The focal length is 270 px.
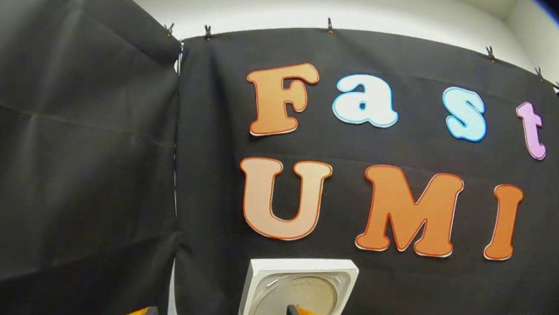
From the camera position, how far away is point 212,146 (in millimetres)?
1046

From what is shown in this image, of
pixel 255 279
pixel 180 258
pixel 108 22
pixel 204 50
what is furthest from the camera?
pixel 204 50

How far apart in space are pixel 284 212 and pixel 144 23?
0.985 m

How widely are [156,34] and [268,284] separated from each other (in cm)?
109.3

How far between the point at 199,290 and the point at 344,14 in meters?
1.522

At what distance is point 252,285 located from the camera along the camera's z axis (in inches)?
16.50

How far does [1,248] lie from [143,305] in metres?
0.608

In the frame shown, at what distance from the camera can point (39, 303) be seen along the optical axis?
32.8cm

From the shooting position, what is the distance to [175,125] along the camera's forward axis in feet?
3.520

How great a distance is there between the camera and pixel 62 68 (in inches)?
19.20

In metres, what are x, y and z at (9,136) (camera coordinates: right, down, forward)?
(-0.533, -0.086, 0.341)

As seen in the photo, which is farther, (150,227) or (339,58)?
(339,58)

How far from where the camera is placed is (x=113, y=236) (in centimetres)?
63.9

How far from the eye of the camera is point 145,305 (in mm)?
731

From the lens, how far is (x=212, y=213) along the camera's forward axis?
1007 mm

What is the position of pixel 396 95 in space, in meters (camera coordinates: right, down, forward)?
(0.436, -0.267, 0.903)

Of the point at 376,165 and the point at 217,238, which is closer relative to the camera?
the point at 376,165

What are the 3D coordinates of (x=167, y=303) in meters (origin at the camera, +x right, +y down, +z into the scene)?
(-0.446, 0.689, 0.893)

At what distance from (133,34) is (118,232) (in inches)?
31.11

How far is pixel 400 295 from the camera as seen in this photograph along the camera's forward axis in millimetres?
746

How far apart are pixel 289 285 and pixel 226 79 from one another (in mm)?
914

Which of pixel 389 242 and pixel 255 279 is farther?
pixel 389 242

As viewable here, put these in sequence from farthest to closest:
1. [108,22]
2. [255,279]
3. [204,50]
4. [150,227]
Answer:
[204,50] > [150,227] > [108,22] > [255,279]
